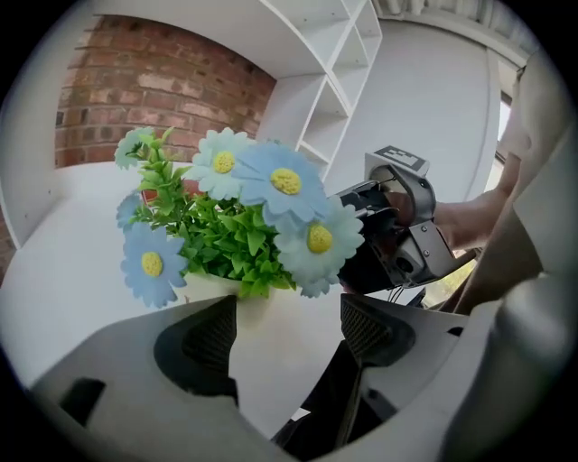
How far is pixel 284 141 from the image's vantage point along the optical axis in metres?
0.423

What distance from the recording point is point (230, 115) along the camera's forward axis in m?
0.436

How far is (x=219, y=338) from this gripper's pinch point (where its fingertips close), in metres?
0.070

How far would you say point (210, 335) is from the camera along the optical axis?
1.98 inches

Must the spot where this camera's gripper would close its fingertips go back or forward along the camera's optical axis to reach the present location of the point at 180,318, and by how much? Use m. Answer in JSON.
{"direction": "back", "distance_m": 0.067}

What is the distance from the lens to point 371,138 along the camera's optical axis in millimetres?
711

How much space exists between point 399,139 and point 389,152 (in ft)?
2.908

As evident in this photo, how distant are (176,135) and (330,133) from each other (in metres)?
0.653

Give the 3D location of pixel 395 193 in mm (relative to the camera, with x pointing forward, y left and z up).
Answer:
(103, -95, 33)

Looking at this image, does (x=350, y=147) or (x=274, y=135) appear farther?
(x=350, y=147)

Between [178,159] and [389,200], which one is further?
[178,159]

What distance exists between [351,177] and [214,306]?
98.8cm

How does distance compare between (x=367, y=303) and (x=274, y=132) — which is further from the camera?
(x=274, y=132)

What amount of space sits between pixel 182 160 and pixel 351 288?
2.085 ft

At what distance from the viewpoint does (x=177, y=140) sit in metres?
0.351

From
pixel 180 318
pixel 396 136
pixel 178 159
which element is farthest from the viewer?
pixel 396 136

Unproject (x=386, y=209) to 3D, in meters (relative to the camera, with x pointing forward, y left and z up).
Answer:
(0.103, -0.084, 0.018)

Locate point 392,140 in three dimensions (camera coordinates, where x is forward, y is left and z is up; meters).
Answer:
(0.641, -0.645, 0.563)

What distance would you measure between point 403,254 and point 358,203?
56 millimetres

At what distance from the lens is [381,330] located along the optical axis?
44 millimetres

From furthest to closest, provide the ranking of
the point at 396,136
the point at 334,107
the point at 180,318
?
the point at 396,136
the point at 334,107
the point at 180,318

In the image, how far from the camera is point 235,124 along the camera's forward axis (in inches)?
18.63

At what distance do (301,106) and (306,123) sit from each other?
74 millimetres

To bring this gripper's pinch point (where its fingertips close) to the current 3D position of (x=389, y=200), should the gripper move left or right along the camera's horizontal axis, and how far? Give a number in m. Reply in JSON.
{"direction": "right", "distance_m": 0.085}

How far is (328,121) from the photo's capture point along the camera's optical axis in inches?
21.88

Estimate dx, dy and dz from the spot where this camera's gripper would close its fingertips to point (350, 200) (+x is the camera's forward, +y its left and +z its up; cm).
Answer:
(-0.2, -4.4, 7.8)

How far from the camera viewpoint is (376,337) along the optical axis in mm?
46
